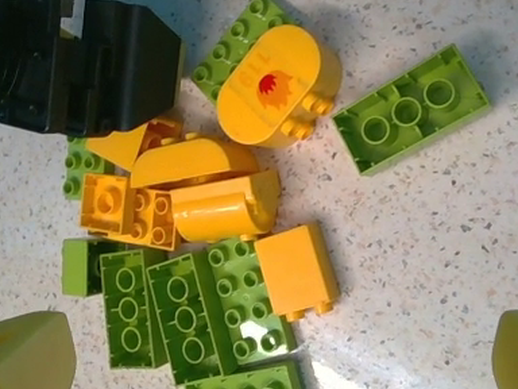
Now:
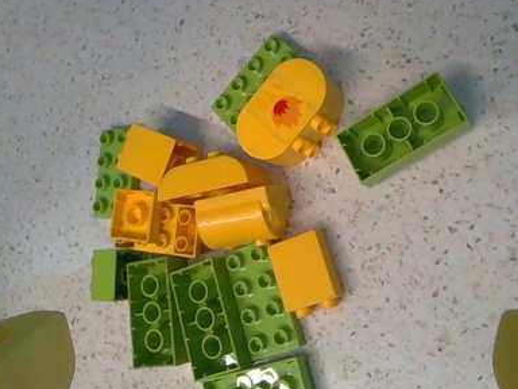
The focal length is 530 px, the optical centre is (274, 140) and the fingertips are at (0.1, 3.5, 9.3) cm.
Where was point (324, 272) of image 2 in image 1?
[317, 273]
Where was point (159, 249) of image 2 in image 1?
[135, 239]
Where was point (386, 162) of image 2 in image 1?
[390, 150]
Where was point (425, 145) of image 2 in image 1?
[437, 132]
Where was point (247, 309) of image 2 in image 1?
[232, 310]
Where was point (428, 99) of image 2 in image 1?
[441, 76]
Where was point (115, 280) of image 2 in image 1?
[87, 273]
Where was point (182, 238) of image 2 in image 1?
[159, 229]
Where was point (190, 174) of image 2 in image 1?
[166, 159]
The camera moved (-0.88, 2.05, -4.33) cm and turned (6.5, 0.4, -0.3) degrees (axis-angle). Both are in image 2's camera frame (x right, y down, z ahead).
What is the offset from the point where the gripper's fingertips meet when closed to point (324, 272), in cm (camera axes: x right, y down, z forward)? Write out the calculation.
Match in image 1: (317, 273)
Lens distortion: small
Without the rotation = (317, 273) rotated by (-6.5, -0.4, 0.3) degrees = (314, 339)
Parallax in y = 339 - 272 = 67 px
Pixels from centre = 339 - 140 = 199 px
Depth = (focal length * move down - pixels from centre * move ahead) / parallax = (530 * 2.05 - 199 * (-4.33)) / 67 = (1086.5 - (-861.67)) / 67 = 1948.17 / 67 = 29.1 cm
Right of the camera = (x - centre x) * depth / focal length = (324 - 274) * 29.1 / 530 = 2.7 cm
Down from the camera = (y - centre y) * depth / focal length = (272 - 140) * 29.1 / 530 = 7.2 cm
Offset = (right, down, depth) - fingertips = (2.7, 7.2, 29.1) - (0.1, 3.5, 9.3) = (2.6, 3.7, 19.8) cm
Would closing now pinch that exact spot? no
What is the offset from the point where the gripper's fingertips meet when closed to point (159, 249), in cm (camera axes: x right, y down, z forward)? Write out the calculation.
Match in image 1: (135, 239)
Lens distortion: small
Without the rotation = (135, 239) rotated by (-6.5, -0.4, 0.3) degrees = (126, 302)
Parallax in y = 302 - 249 = 53 px
Pixels from centre = 302 - 140 = 162 px
Depth = (focal length * move down - pixels from centre * move ahead) / parallax = (530 * 2.05 - 162 * (-4.33)) / 53 = (1086.5 - (-701.46)) / 53 = 1787.96 / 53 = 33.7 cm
Right of the camera = (x - centre x) * depth / focal length = (159 - 274) * 33.7 / 530 = -7.3 cm
Down from the camera = (y - centre y) * depth / focal length = (249 - 140) * 33.7 / 530 = 6.9 cm
Offset = (right, down, depth) - fingertips = (-7.3, 6.9, 33.7) - (0.1, 3.5, 9.3) = (-7.4, 3.4, 24.4) cm
Would closing now pinch that exact spot? no
